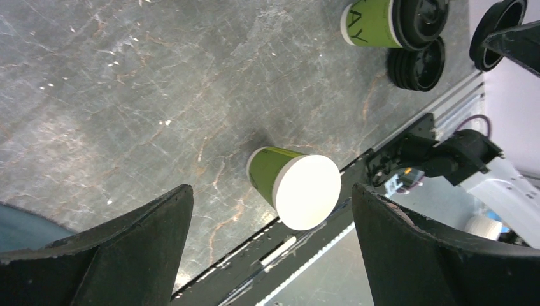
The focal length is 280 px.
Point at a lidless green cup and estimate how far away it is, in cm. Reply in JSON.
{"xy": [295, 178], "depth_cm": 29.4}
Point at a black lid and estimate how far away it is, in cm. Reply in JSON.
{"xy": [505, 14], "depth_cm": 31.4}
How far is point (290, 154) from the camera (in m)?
0.325
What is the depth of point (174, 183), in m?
0.341
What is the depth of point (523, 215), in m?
0.391
